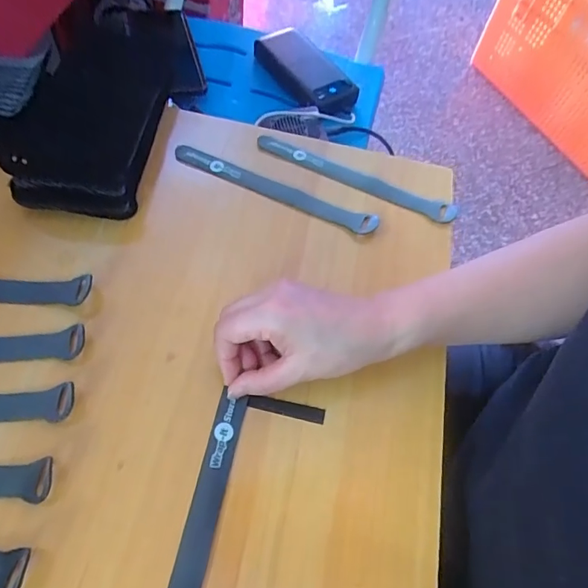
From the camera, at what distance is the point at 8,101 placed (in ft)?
1.47

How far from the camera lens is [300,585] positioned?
10.74 inches

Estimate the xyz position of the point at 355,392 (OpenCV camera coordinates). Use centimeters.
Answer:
(4.4, 7.1, 32.7)

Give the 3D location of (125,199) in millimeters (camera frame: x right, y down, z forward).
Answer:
(-144, -80, 393)

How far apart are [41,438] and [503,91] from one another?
74.96 inches

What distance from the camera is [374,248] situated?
16.54 inches

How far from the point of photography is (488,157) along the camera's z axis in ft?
4.63

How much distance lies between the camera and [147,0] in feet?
4.01

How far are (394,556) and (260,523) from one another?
0.09 metres

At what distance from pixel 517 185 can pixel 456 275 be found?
118.3 cm

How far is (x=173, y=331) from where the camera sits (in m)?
0.35

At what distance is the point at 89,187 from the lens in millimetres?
374

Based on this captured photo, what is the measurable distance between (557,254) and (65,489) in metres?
0.37

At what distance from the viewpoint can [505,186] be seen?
1.33 metres

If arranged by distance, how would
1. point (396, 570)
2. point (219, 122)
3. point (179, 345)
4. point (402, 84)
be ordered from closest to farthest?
point (396, 570) < point (179, 345) < point (219, 122) < point (402, 84)

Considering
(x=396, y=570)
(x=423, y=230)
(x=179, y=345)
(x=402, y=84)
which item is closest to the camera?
(x=396, y=570)

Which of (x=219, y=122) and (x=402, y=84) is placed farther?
(x=402, y=84)

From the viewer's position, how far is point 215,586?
0.872 ft

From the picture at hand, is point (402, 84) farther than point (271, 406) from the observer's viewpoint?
Yes

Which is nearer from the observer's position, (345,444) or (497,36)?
(345,444)

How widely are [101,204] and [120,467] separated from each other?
8.40 inches

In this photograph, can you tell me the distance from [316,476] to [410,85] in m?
1.62

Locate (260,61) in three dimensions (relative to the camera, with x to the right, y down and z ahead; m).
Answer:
(-0.053, -0.363, 0.733)
